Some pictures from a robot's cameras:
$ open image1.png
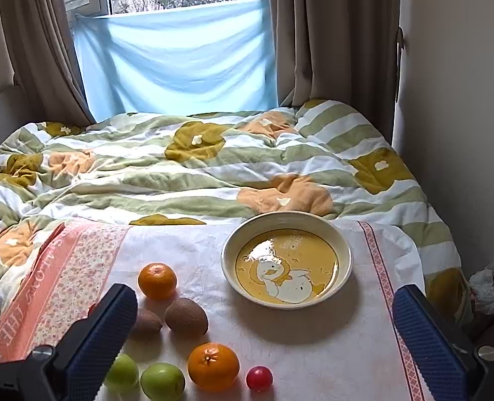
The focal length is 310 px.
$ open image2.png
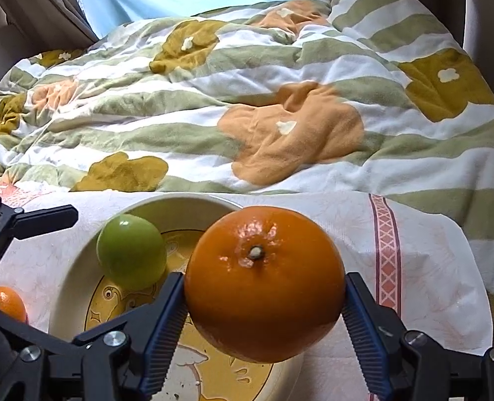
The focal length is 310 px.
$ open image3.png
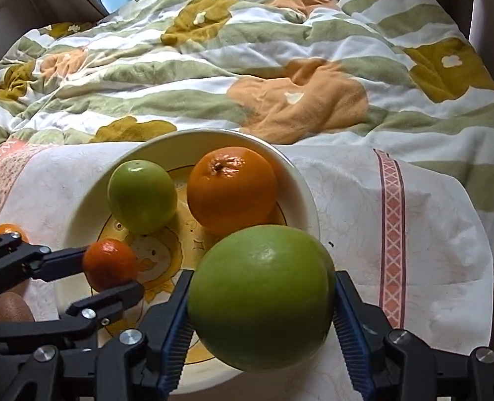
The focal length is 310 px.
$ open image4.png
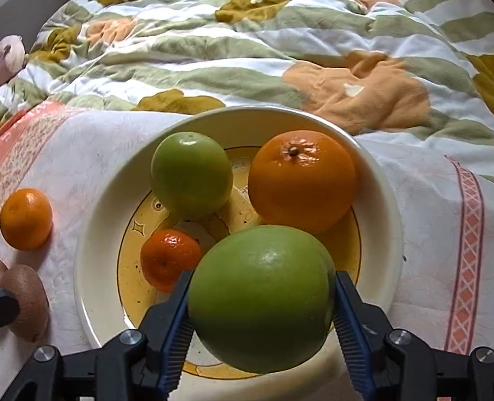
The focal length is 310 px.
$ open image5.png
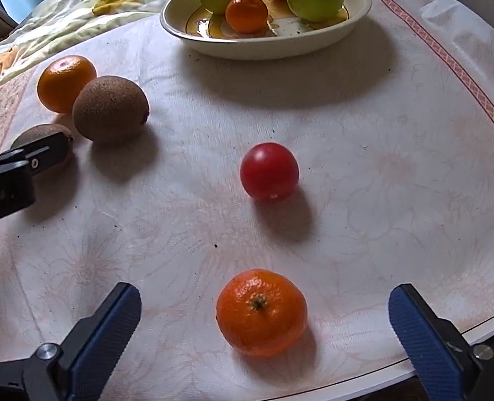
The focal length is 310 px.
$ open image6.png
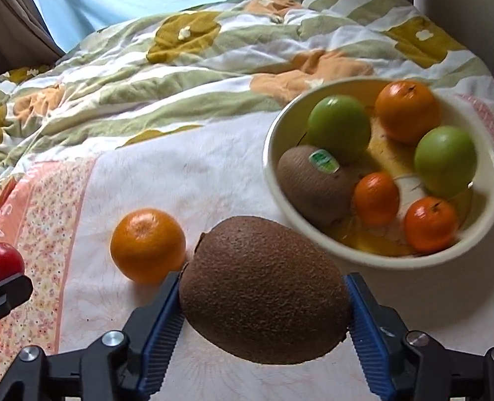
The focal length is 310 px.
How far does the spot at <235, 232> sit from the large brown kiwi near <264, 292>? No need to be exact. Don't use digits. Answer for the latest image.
twenty-two millimetres
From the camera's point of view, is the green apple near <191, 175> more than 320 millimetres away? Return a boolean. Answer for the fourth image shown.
false
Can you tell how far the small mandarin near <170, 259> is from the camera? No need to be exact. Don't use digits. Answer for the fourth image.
one hundred fifty-seven millimetres
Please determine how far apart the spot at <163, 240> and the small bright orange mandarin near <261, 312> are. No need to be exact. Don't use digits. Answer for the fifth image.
seventy-eight millimetres
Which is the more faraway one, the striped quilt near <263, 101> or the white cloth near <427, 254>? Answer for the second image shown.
the striped quilt
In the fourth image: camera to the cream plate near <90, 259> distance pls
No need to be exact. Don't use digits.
one hundred seventy-nine millimetres
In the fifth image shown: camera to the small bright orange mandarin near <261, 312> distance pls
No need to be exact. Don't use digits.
one hundred eleven millimetres
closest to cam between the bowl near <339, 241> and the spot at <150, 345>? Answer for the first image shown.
the spot at <150, 345>
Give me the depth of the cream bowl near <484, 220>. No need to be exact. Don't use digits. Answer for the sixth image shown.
one hundred sixty-three millimetres
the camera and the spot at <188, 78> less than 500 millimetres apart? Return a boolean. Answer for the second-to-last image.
true
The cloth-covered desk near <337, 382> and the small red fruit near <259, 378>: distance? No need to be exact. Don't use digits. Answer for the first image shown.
ninety-six millimetres
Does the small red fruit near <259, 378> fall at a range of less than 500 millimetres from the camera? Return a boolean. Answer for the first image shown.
true
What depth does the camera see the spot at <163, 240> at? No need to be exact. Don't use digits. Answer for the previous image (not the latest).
one hundred sixty-five millimetres
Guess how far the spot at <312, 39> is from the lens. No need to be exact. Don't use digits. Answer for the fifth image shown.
one hundred ninety-two millimetres
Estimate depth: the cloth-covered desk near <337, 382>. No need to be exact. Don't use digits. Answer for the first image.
three hundred seven millimetres
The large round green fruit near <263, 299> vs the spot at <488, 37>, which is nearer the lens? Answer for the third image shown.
the large round green fruit near <263, 299>
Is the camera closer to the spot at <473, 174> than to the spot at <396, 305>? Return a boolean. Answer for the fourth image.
false
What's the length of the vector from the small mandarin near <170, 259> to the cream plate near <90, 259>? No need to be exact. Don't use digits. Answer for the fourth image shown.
sixty-eight millimetres
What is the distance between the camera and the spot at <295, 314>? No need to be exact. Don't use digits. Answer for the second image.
eighty-nine millimetres
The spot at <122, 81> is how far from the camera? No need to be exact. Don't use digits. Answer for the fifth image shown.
one hundred eighty-nine millimetres
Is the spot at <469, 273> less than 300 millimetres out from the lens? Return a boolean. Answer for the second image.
true
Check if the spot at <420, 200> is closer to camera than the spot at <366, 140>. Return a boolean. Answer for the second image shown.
true
